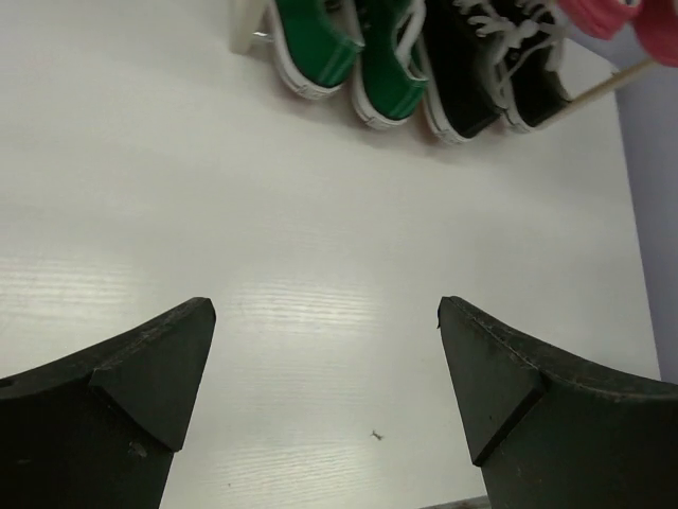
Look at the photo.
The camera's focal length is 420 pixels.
Query: Please report the left/right offset of the pink-edged flip-flop at pixel x=599, y=18 from the gripper.
[a] right by 20 cm
[b] left by 20 cm
Result: a
Query: How much further along its pointing direction must the tool tip go to reach the level of the pink-edged flip-flop at pixel x=599, y=18?
[a] 16 cm
[b] 26 cm
Result: b
